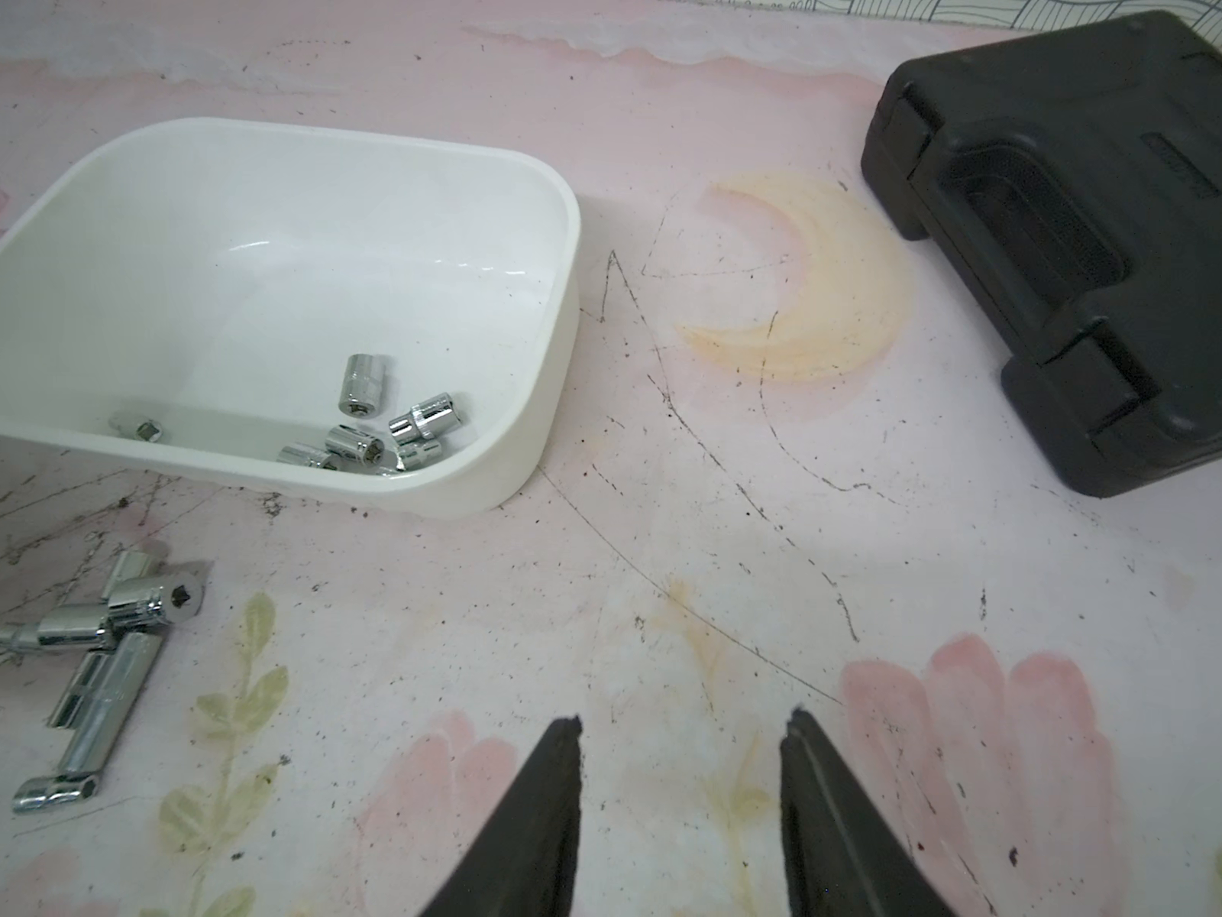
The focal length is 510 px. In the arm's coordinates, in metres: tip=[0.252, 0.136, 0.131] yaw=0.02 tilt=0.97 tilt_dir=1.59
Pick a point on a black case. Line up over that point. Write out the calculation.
Black case: pixel (1186, 238)
Spot straight below the gripper: (673, 751)
Error right in the image ≈ 0.225 m
Error up in the image ≈ 0.187 m
Image right, in the arm's axes = (cos(yaw), sin(yaw)) = (cos(0.02), sin(0.02)) = (1.000, 0.020)
Image up, in the arm's axes = (-sin(yaw), cos(yaw)) = (-0.020, 1.000)
Move = error right * image right + error up * image up = 0.225 * (1.000, 0.020) + 0.187 * (-0.020, 1.000) = (0.221, 0.192) m
Goal = tip + move = (0.252, 0.136) + (0.221, 0.192) = (0.473, 0.328) m
Distance to move = sqrt(0.221^2 + 0.192^2) = 0.293 m
Lined up before moving (within 0.02 m)? 0.293 >= 0.02, so no
